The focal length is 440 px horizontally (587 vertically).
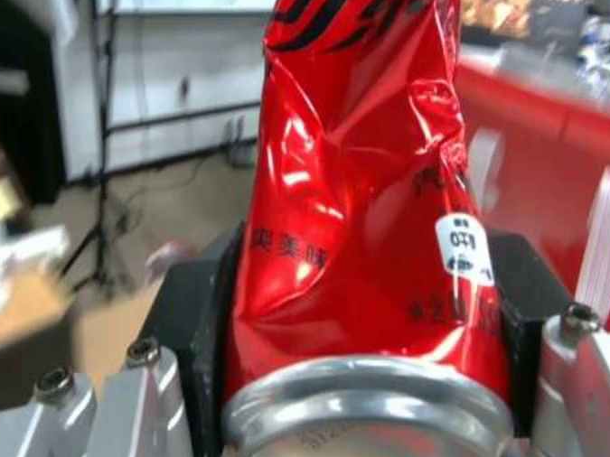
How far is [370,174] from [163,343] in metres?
0.051

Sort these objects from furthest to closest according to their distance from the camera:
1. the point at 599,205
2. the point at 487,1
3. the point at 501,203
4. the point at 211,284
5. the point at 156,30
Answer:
1. the point at 156,30
2. the point at 487,1
3. the point at 501,203
4. the point at 599,205
5. the point at 211,284

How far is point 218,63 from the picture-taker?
285.6 cm

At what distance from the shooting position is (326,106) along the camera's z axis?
102 millimetres

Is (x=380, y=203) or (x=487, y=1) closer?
(x=380, y=203)

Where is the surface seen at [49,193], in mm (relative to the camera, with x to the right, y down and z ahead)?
(-1346, -138, 2294)

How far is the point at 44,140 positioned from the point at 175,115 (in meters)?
0.781

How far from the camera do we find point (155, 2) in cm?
224.3

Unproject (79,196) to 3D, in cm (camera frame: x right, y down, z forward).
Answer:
(-125.2, -13.4, 243.2)

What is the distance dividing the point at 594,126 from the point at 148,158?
106.55 inches

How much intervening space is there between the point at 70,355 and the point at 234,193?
7.425 feet

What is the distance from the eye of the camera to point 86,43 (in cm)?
222.1

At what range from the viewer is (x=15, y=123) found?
213.9cm

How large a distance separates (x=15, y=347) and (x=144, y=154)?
2443 mm

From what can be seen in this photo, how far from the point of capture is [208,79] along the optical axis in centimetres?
285.3

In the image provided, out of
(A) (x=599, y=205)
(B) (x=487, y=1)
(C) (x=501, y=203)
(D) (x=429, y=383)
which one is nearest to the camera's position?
(D) (x=429, y=383)

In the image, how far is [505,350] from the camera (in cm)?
8.9

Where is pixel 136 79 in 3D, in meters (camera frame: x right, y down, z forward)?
(-0.986, -0.656, 2.541)

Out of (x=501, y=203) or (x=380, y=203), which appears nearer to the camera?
(x=380, y=203)

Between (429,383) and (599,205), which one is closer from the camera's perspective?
(429,383)

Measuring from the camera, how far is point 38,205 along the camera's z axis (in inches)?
90.77

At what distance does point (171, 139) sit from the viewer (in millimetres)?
2793

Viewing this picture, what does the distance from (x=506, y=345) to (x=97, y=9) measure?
2.366 m
